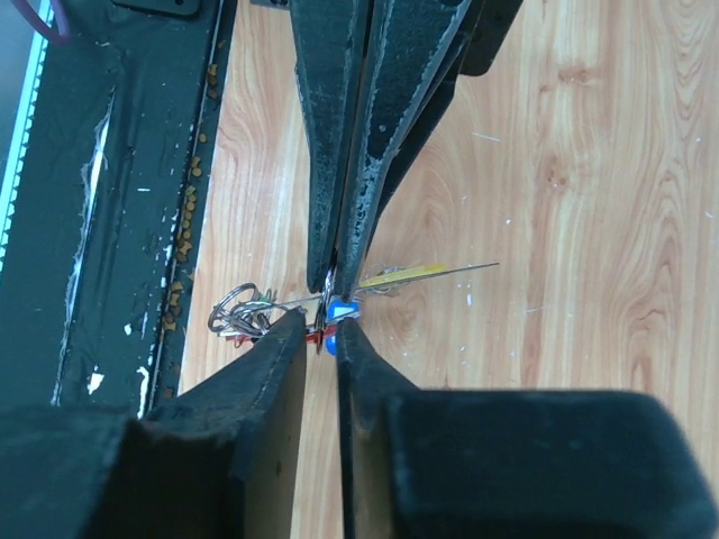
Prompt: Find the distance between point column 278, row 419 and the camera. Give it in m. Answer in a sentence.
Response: Measured from the camera, point column 278, row 419 is 0.092 metres away.

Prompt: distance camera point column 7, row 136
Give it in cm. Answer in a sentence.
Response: Measured from the camera, point column 7, row 136 is 34.3 centimetres away.

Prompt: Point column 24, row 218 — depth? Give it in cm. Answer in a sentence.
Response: Relative to the camera, point column 24, row 218 sits at a depth of 34.0 centimetres.

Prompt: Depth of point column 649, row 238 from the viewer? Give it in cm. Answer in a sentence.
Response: Point column 649, row 238 lies at roughly 40.4 centimetres from the camera.

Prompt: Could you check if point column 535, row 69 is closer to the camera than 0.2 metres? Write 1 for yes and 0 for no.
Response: 0

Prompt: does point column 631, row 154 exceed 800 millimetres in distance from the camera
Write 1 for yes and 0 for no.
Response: 0

